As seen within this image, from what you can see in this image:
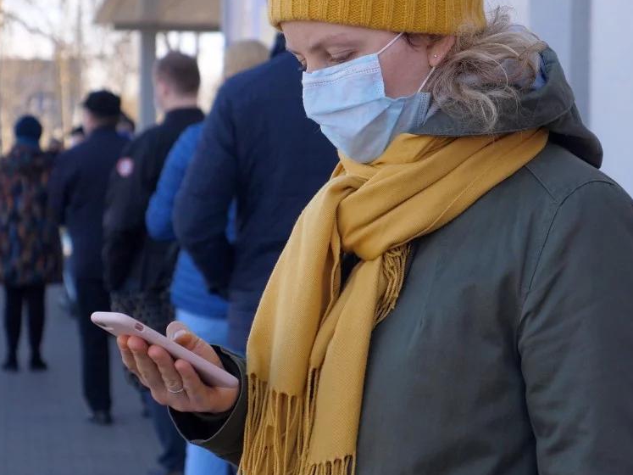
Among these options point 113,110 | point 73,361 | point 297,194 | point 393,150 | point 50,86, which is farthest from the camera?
point 50,86

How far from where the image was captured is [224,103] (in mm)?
3811

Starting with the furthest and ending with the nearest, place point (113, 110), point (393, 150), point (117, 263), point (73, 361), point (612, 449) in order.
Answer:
point (73, 361) > point (113, 110) > point (117, 263) > point (393, 150) > point (612, 449)

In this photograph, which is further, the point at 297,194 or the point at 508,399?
the point at 297,194

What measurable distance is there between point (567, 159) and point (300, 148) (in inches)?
86.0

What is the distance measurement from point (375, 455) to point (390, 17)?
620mm

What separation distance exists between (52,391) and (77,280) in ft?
6.10

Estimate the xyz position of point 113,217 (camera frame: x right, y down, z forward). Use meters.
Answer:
(-0.90, -0.09, 5.58)

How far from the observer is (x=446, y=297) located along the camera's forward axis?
5.33 feet

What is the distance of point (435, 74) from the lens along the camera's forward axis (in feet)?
5.91

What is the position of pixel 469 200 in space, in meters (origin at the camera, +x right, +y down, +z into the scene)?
(0.20, -0.05, 1.66)

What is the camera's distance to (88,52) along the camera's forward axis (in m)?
43.8

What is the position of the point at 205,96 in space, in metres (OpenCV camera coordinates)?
(-4.56, -5.80, 51.42)

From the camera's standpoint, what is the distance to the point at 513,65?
5.71 feet

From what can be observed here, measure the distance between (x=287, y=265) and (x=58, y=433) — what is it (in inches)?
219

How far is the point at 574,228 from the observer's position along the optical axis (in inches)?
61.1

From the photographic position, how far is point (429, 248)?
169cm

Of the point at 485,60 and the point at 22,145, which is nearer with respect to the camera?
the point at 485,60

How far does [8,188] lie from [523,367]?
725cm

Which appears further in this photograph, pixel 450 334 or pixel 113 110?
pixel 113 110

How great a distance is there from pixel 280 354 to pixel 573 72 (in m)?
2.55

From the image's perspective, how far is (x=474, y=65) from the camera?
5.79ft

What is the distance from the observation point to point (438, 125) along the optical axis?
172 centimetres
